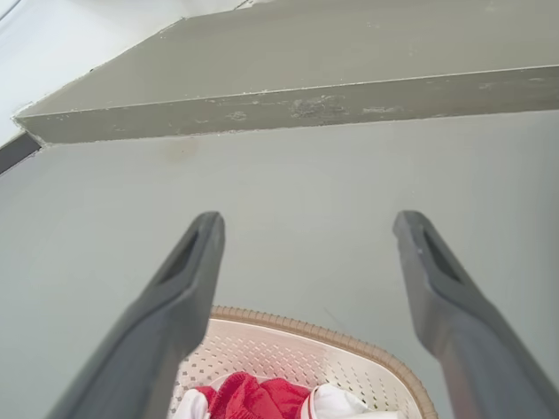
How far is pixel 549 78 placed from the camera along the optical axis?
505 millimetres

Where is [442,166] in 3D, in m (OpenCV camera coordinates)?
(0.210, -0.056, 0.547)

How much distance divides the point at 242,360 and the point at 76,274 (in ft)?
1.144

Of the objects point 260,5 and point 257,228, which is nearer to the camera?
point 257,228

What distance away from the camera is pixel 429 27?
0.599 m

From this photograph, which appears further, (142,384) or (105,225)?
(105,225)

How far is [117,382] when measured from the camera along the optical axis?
6.7 cm

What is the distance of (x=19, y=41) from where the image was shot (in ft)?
2.411

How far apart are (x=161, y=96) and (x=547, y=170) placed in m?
0.567

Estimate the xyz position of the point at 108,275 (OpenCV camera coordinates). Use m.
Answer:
(-0.241, 0.092, 0.627)

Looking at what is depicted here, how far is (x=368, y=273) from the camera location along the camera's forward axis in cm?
49.8

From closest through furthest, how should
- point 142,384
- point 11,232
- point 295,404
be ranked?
point 142,384 < point 295,404 < point 11,232

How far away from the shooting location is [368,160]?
59.1 cm

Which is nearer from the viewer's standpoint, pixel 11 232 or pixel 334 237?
pixel 334 237

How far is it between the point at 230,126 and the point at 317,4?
264 mm

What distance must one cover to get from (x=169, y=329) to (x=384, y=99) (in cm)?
56.4

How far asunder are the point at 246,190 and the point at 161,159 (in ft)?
0.624

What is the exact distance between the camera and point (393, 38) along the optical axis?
0.610 metres

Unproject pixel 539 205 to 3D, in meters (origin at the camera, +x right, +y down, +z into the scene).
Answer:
(0.293, -0.005, 0.477)

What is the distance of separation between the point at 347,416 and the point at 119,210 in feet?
1.569

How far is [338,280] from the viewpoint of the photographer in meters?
0.506

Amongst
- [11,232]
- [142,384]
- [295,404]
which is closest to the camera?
[142,384]

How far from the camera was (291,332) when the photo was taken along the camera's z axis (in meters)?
0.353
